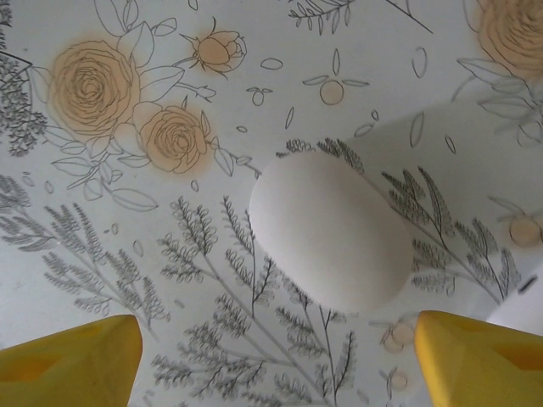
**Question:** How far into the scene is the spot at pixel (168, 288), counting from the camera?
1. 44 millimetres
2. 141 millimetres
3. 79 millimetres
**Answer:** 2

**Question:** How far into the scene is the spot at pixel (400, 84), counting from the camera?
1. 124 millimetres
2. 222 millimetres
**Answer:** 1

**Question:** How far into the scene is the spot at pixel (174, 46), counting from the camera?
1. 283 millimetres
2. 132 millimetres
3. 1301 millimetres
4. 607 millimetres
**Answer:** 2

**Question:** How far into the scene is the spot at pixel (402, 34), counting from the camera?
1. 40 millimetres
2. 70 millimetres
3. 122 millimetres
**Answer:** 3

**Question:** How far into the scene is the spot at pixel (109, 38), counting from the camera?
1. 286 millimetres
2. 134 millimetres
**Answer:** 2

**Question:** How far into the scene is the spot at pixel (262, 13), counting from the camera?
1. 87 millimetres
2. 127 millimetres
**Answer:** 2

